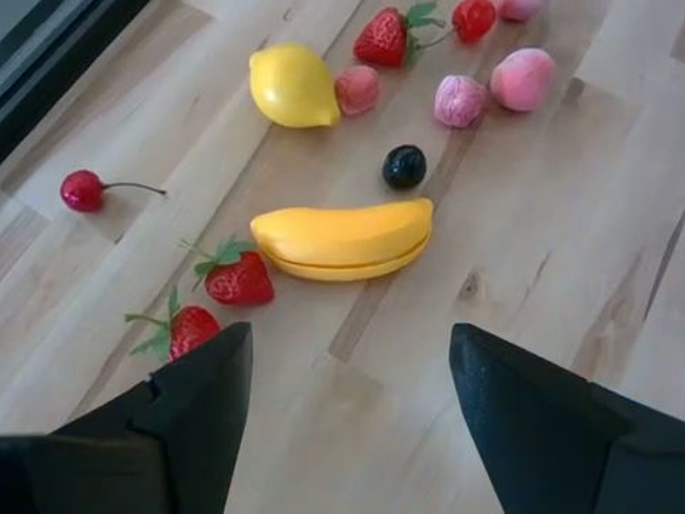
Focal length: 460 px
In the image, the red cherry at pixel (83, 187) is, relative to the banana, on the left.
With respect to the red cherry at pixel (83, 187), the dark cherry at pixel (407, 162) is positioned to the right in the frame.
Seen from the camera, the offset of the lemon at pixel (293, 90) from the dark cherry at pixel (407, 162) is 6.1 cm to the left, 3.9 cm up and 0.2 cm forward.
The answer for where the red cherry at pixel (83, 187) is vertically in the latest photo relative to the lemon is down.
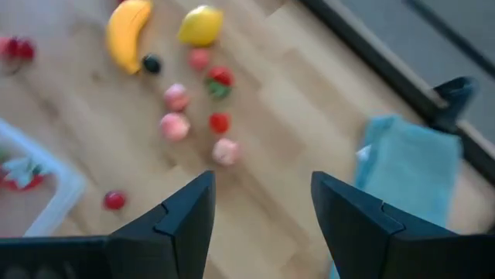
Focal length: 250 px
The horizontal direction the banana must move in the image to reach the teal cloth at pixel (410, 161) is right.
